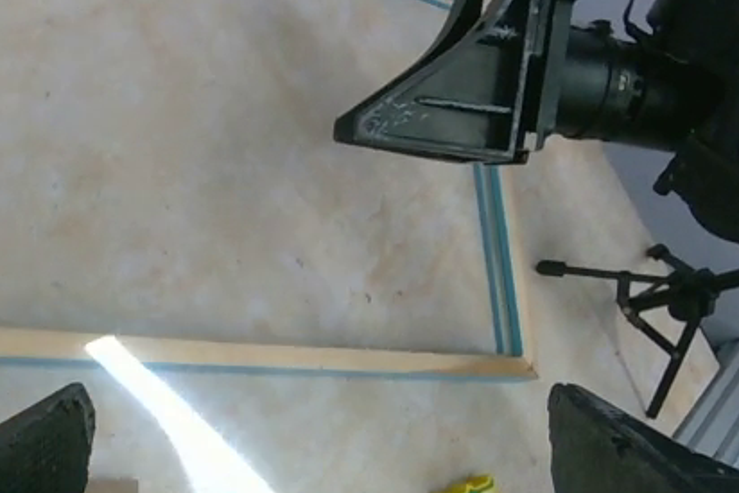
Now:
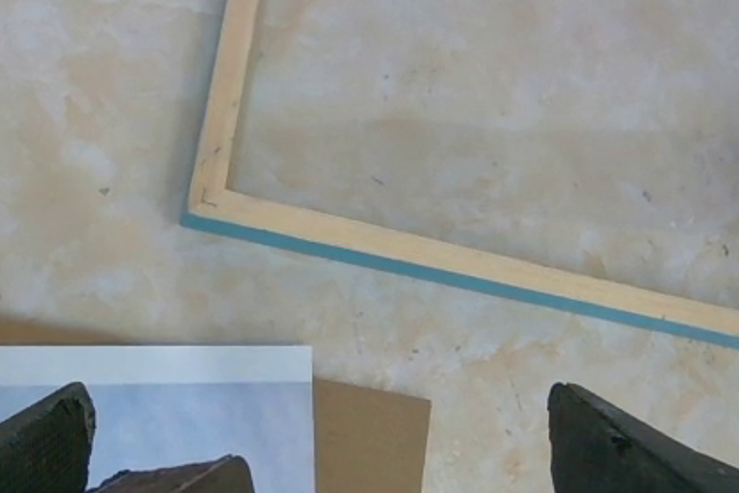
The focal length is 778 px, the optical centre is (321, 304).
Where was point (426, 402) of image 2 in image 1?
[132, 481]
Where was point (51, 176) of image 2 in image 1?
out of view
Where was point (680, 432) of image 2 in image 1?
[349, 457]
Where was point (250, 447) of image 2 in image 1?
out of view
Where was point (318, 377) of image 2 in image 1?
hidden
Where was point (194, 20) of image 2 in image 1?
out of view
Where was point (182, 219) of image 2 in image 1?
out of view
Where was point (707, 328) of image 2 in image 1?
[357, 370]
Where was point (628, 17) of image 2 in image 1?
[268, 107]
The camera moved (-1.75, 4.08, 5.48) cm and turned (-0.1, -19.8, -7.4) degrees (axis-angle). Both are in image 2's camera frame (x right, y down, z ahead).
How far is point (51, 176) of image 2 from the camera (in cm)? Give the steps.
Match in image 1: out of view, so can't triangulate
Depth ≈ 33.8 cm
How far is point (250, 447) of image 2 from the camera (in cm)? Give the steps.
Match in image 1: out of view, so can't triangulate
Depth ≈ 33.4 cm
